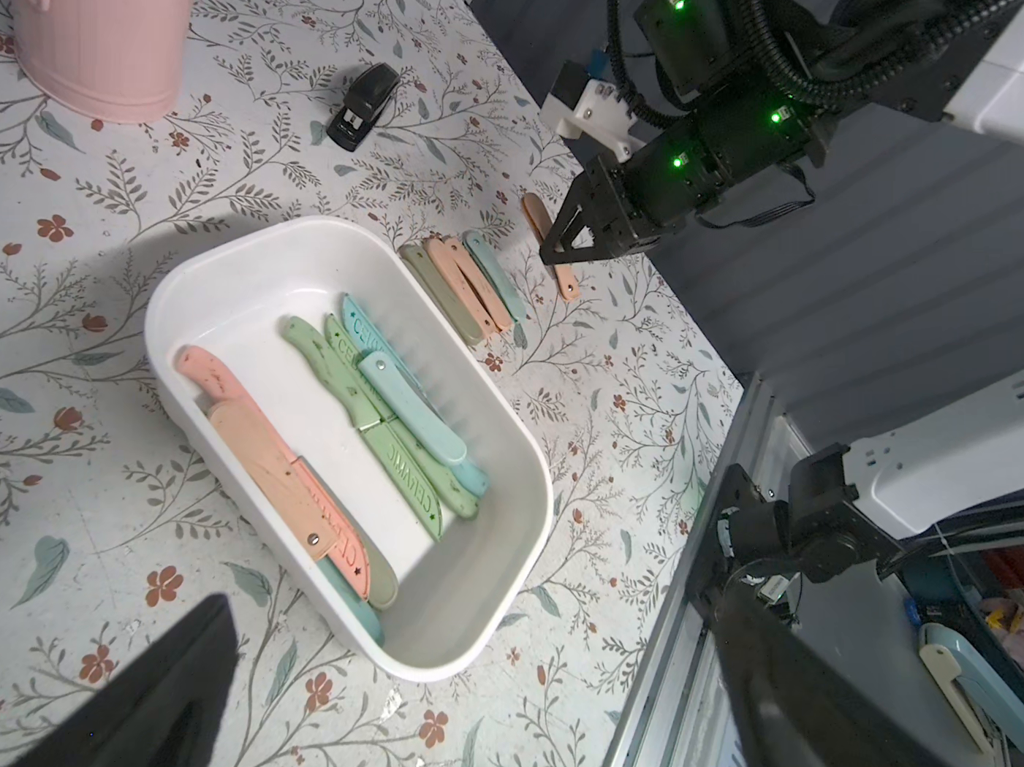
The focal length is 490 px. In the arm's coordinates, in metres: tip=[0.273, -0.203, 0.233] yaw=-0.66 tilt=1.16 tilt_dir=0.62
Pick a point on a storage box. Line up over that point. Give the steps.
Storage box: pixel (286, 270)
Going straight down, the gripper lands at: (234, 665)
Error right in the image ≈ -0.027 m (measured in the arm's xy plane; from this camera angle, the point appears right of the landing spot)
Error up in the image ≈ 0.211 m
Image right, in the arm's axes = (cos(yaw), sin(yaw)) = (cos(-0.66), sin(-0.66)) = (0.790, -0.613)
Image up, in the arm's axes = (-sin(yaw), cos(yaw)) = (0.613, 0.790)
Move = error right × image right + error up × image up = -0.027 × (0.790, -0.613) + 0.211 × (0.613, 0.790) = (0.108, 0.183) m
Target = tip + move = (0.273, -0.203) + (0.108, 0.183) = (0.381, -0.020) m
Distance to move = √(0.108² + 0.183²) = 0.212 m
Lined up before moving (within 0.02 m)? 0.212 ≥ 0.02, so no
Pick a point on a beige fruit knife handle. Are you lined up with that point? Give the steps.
Beige fruit knife handle: pixel (438, 252)
Going straight down, the gripper lands at: (234, 665)
Error right in the image ≈ 0.095 m
Error up in the image ≈ 0.303 m
Image right, in the arm's axes = (cos(yaw), sin(yaw)) = (cos(-0.66), sin(-0.66)) = (0.790, -0.613)
Image up, in the arm's axes = (-sin(yaw), cos(yaw)) = (0.613, 0.790)
Move = error right × image right + error up × image up = 0.095 × (0.790, -0.613) + 0.303 × (0.613, 0.790) = (0.261, 0.181) m
Target = tip + move = (0.273, -0.203) + (0.261, 0.181) = (0.534, -0.022) m
Distance to move = √(0.261² + 0.181²) = 0.318 m
Lined up (within 0.02 m)? 0.318 ≥ 0.02, so no
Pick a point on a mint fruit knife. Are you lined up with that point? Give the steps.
Mint fruit knife: pixel (335, 377)
Going straight down, the gripper lands at: (234, 665)
Error right in the image ≈ 0.023 m
Error up in the image ≈ 0.157 m
Image right, in the arm's axes = (cos(yaw), sin(yaw)) = (cos(-0.66), sin(-0.66)) = (0.790, -0.613)
Image up, in the arm's axes = (-sin(yaw), cos(yaw)) = (0.613, 0.790)
Move = error right × image right + error up × image up = 0.023 × (0.790, -0.613) + 0.157 × (0.613, 0.790) = (0.114, 0.110) m
Target = tip + move = (0.273, -0.203) + (0.114, 0.110) = (0.387, -0.093) m
Distance to move = √(0.114² + 0.110²) = 0.158 m
Lined up (within 0.02 m)? 0.158 ≥ 0.02, so no
